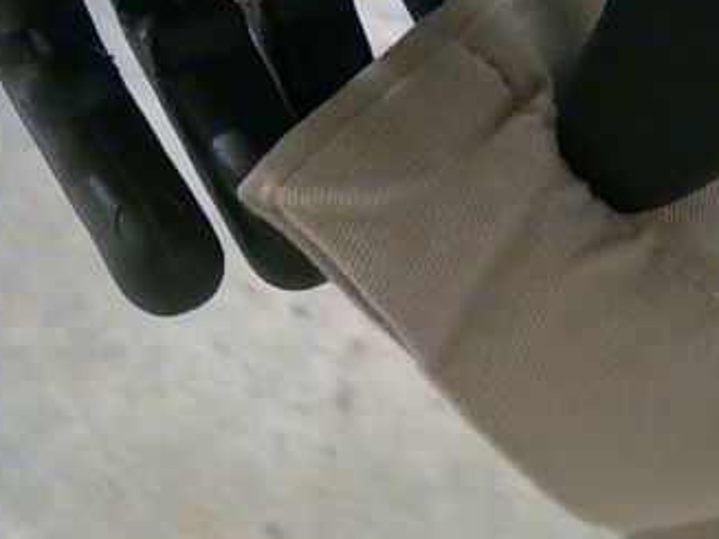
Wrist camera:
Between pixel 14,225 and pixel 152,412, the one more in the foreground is pixel 152,412.
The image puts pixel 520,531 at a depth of 52 centimetres.
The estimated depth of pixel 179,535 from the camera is 62 centimetres.
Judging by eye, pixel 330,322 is 66 centimetres from the camera.
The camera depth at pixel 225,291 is 71 centimetres.
